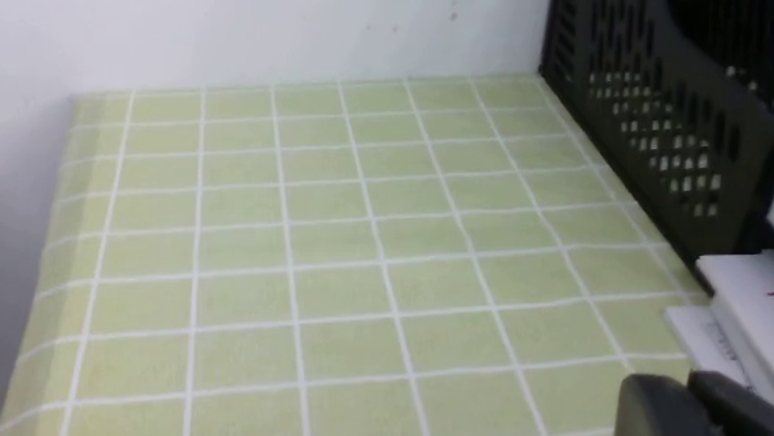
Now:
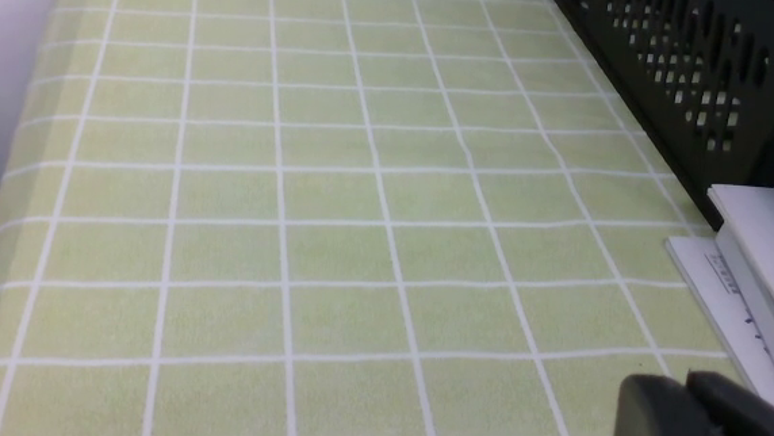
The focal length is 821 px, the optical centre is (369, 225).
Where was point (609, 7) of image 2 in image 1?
[591, 79]
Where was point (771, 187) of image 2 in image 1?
[758, 253]
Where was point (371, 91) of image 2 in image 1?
[372, 182]
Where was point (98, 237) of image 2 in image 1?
[125, 352]
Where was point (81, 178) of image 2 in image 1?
[106, 294]
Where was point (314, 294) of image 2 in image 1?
[330, 392]
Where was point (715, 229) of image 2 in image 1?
[709, 296]
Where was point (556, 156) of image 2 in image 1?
[552, 233]
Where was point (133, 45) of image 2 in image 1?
[147, 157]
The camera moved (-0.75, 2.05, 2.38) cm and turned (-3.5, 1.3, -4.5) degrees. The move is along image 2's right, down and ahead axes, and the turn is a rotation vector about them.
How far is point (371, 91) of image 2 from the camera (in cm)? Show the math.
In image 1: (372, 182)
Lens distortion: small
With the camera's turn undone = (372, 182) rotated by (3.5, -1.3, 4.5) degrees = (359, 131)
Disparity in y = 131 − 91 = 40 px
Pixels from centre = 131 − 225 = -94 px
Depth = (focal length × move down − pixels from centre × move ahead) / disparity = (821 × 2.05 − (-94) × 2.38) / 40 = (1683.05 − (-223.72)) / 40 = 1906.77 / 40 = 47.7 cm
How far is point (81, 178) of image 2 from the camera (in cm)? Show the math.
In image 1: (106, 294)
Lens distortion: small
With the camera's turn undone = (106, 294) rotated by (3.5, -1.3, 4.5) degrees = (83, 222)
Disparity in y = 222 − 178 = 44 px
Pixels from centre = 222 − 225 = -3 px
Depth = (focal length × move down − pixels from centre × move ahead) / disparity = (821 × 2.05 − (-3) × 2.38) / 44 = (1683.05 − (-7.14)) / 44 = 1690.19 / 44 = 38.4 cm
